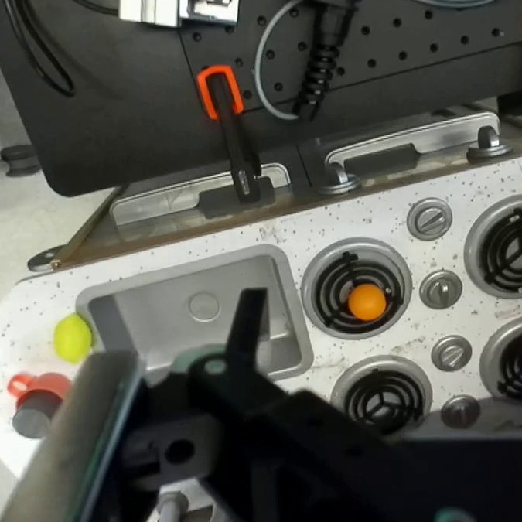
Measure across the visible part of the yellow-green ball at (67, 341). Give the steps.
Real span ≈ 4.4 cm
Endpoints: (55, 350), (89, 328)
Span in pixels = √((89 - 55)² + (350 - 328)²) = 40 px
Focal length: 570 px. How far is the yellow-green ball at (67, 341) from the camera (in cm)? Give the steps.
Depth = focal length · real span / span in pixels = 570 · 4.4 / 40 = 62.7 cm
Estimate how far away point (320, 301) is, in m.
0.664
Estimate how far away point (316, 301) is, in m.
0.664
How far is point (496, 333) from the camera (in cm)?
70.8
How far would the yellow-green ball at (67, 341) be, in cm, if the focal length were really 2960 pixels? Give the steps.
Depth = focal length · real span / span in pixels = 2960 · 4.4 / 40 = 325.6 cm
